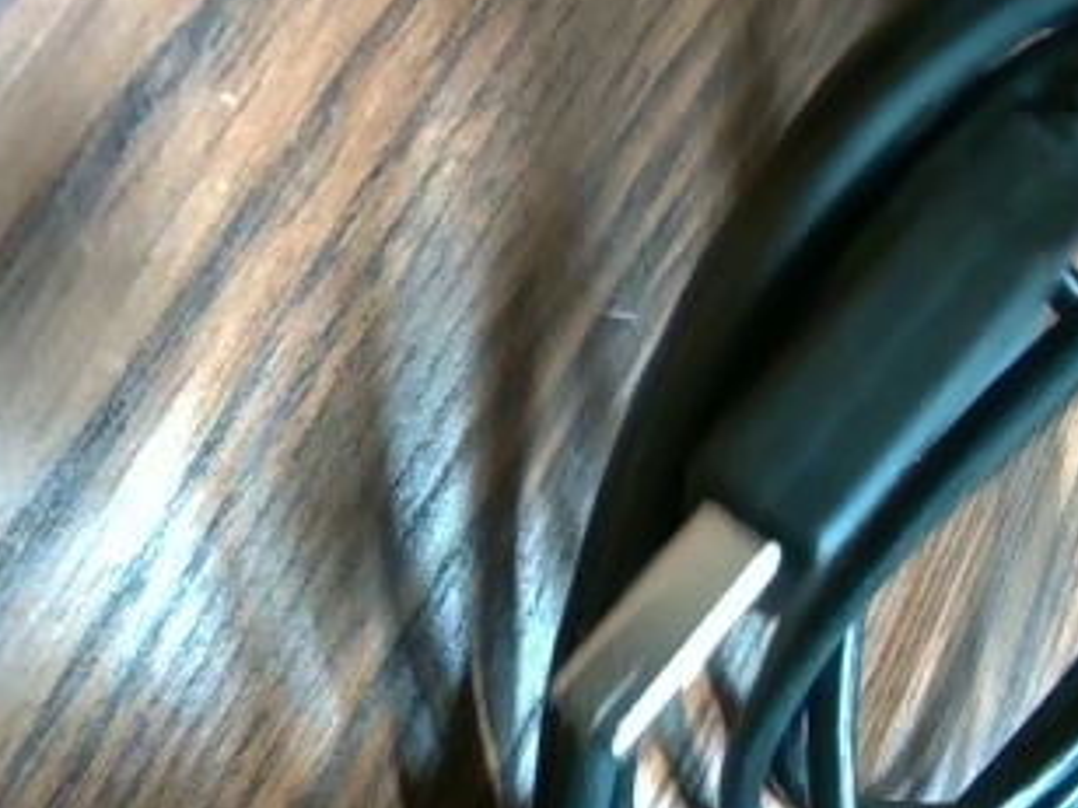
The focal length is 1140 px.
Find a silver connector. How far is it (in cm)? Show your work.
Position in the image: (698, 589)
Edges: (582, 728), (748, 529)
Span in pixels = sqrt((748 - 582)^2 + (728 - 529)^2) = 259 px
True span: about 1.9 cm
Distance from the camera = focal length * true span / span in pixels = 1140 * 1.9 / 259 = 8.4 cm
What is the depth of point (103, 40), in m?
0.064
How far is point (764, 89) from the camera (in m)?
0.102
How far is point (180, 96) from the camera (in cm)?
6.7
